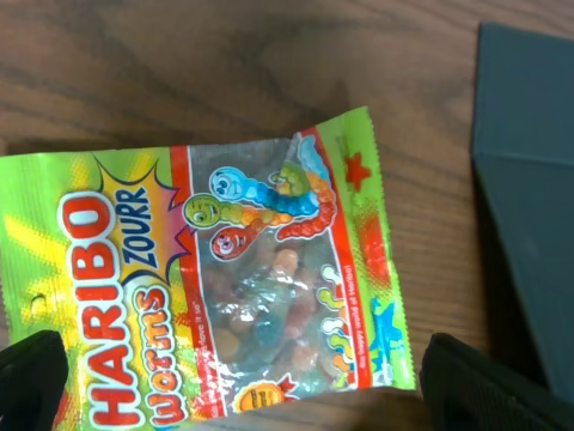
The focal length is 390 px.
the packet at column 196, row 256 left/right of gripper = left
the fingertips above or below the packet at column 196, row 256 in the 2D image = below
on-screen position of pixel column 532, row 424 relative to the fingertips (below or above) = below
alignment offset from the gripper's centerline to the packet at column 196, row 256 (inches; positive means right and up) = (-0.8, -0.9)
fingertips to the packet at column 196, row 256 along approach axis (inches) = 3.3
